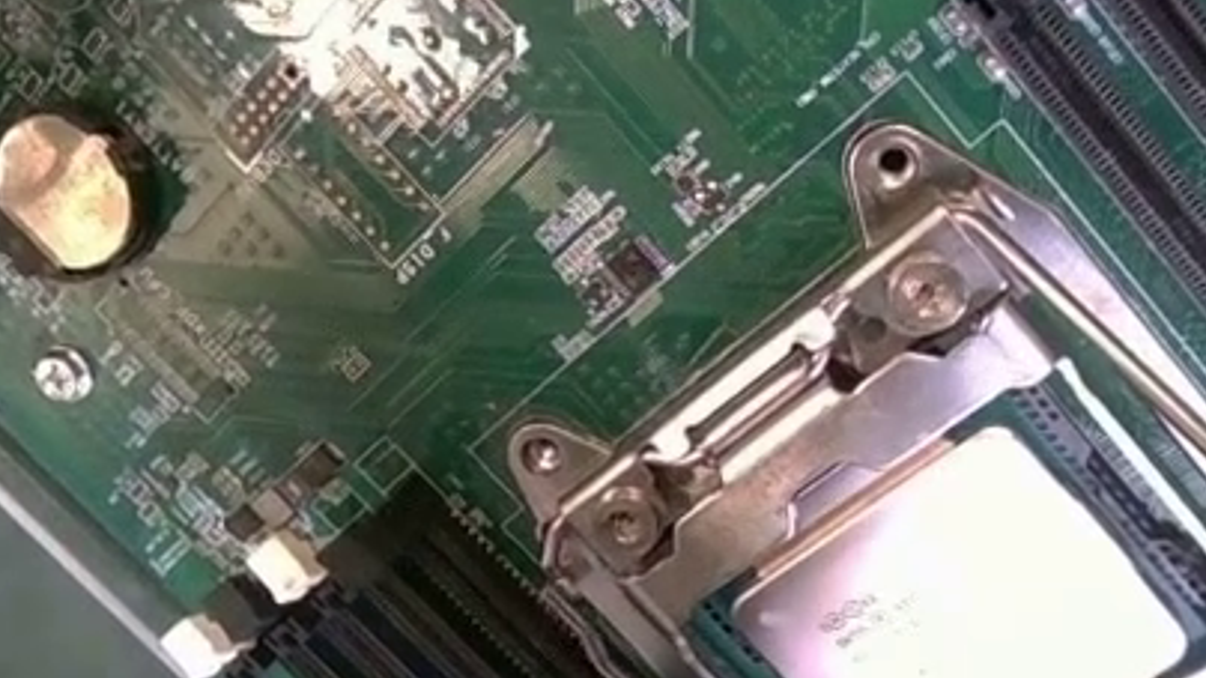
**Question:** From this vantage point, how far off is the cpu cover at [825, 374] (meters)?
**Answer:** ~0.13m

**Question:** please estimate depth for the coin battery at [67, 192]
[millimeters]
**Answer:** ~147mm

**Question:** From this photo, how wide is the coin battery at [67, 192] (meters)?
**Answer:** ~0.02m

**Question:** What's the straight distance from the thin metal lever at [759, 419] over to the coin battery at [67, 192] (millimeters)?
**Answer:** ~91mm

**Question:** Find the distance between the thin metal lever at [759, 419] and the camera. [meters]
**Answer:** ~0.14m

